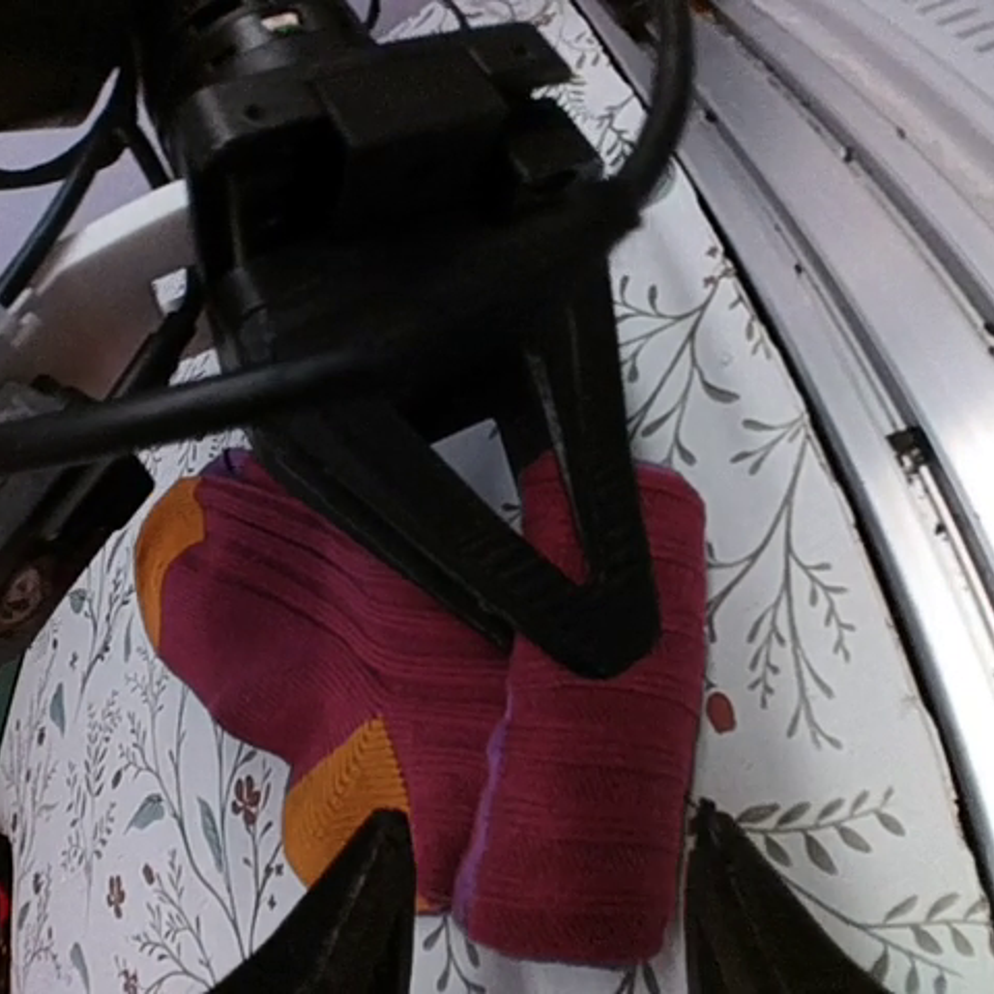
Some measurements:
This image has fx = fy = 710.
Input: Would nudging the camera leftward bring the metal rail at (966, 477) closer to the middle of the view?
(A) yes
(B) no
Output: B
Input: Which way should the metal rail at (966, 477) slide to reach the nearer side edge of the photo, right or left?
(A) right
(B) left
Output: A
